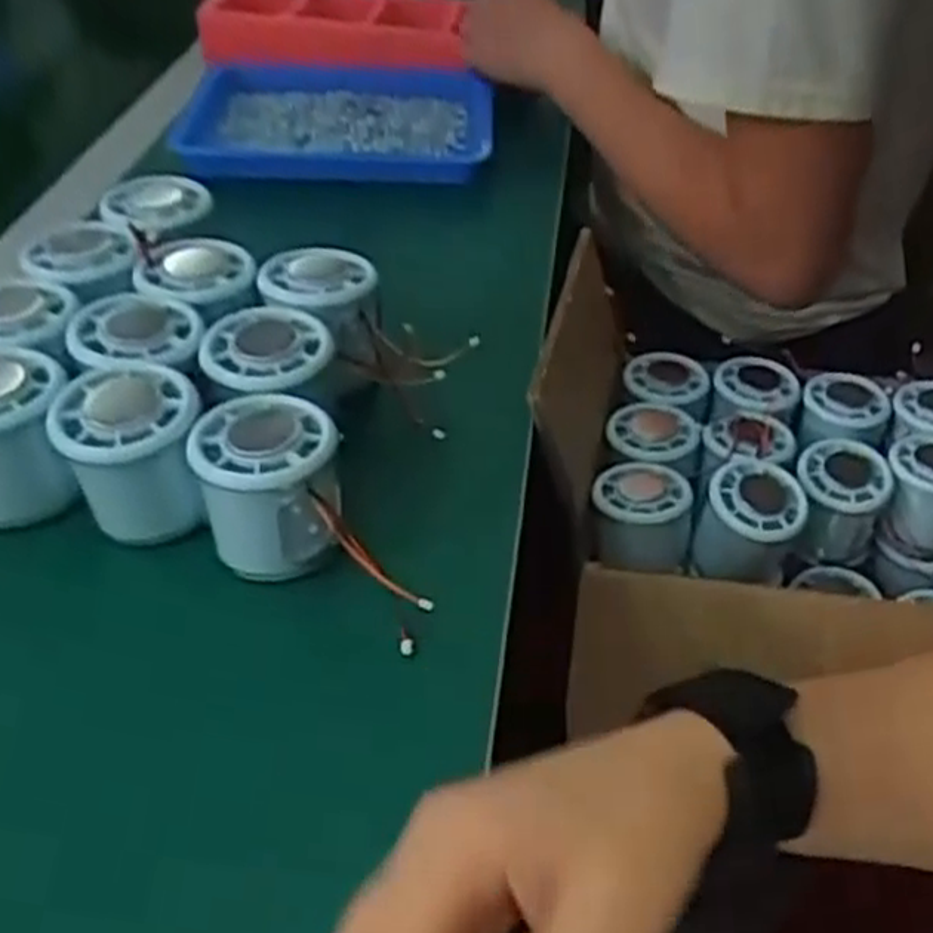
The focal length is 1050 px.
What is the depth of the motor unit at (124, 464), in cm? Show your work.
Endpoints: (126, 361), (124, 544)
Real span: about 7.9 cm
Span in the image = sqrt((126 - 124)^2 + (544 - 361)^2) = 183 px
Distance = focal length * real span / span in the image = 1050 * 7.9 / 183 = 45.3 cm
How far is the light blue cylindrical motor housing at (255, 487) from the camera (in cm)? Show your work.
Endpoints: (265, 393), (265, 582)
Real span: about 7.9 cm
Span in the image = 582 - 393 = 189 px
Distance = focal length * real span / span in the image = 1050 * 7.9 / 189 = 43.9 cm
